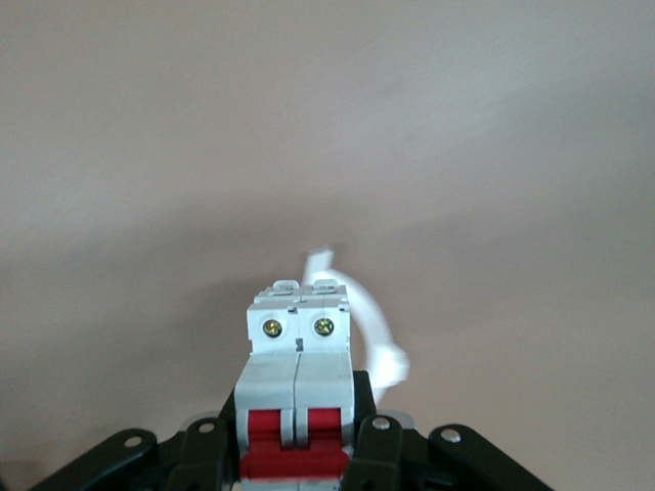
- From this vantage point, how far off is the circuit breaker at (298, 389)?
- 12.1 centimetres.
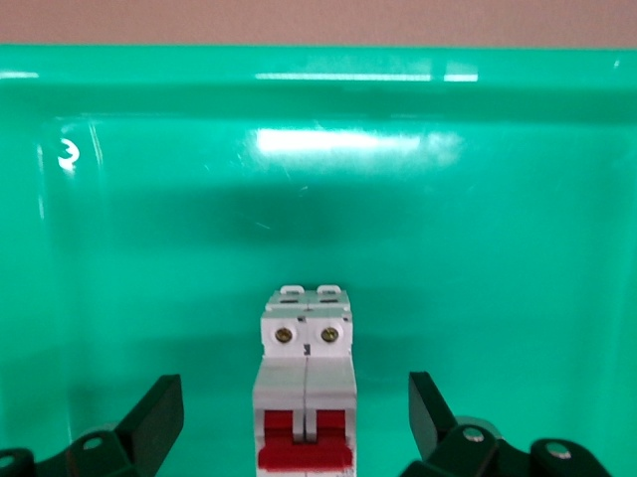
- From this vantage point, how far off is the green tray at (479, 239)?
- 18.7 centimetres.
